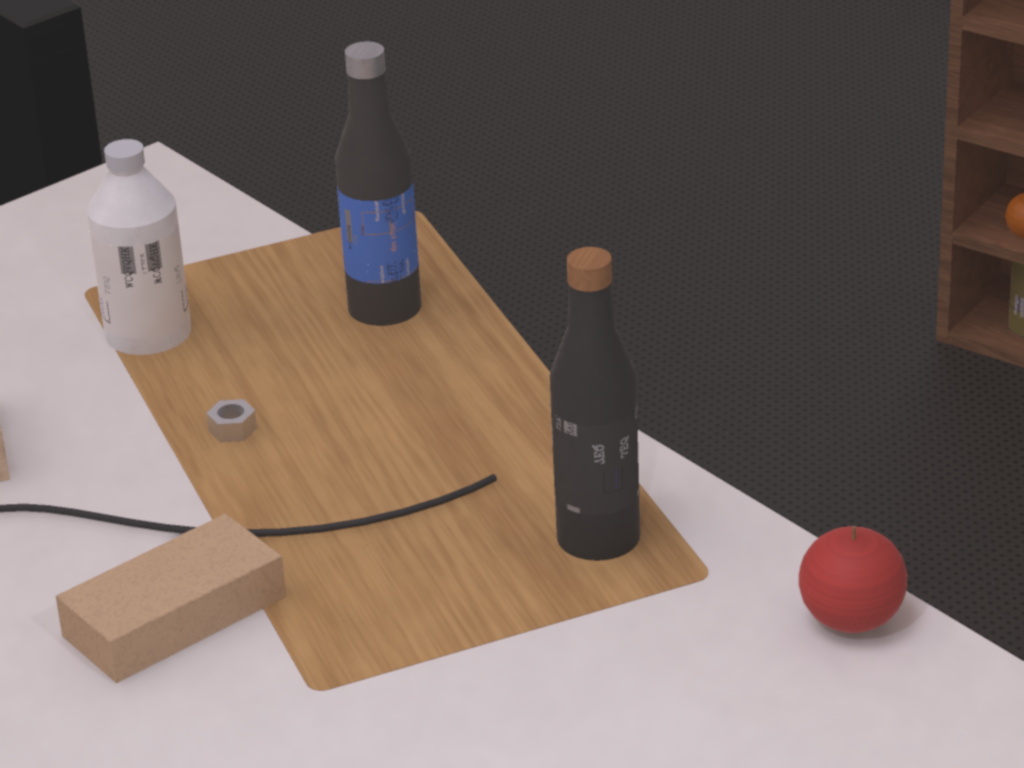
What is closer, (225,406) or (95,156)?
(225,406)

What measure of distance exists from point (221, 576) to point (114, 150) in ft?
1.36

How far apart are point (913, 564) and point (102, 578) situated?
1.72 m

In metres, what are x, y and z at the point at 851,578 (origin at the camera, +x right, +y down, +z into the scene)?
(0.226, 0.129, 1.918)

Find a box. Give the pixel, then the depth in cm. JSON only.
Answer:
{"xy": [171, 597], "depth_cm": 196.4}

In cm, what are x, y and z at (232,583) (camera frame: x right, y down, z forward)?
(-19.2, 13.7, 197.9)

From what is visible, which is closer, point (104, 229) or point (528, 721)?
point (528, 721)

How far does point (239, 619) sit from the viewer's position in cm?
199.8

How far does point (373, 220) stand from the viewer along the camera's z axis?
7.421 feet

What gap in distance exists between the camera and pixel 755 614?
1.98 meters

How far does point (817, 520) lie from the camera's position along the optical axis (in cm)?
360.8

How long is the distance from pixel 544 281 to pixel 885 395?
1.826 ft

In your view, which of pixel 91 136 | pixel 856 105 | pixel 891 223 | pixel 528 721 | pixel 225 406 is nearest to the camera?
pixel 528 721

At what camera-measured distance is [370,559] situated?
2053 millimetres

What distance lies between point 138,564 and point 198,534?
51 mm

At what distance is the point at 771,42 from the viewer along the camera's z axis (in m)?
4.72

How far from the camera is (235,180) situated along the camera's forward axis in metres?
4.41

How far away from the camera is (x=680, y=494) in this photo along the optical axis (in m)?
2.10
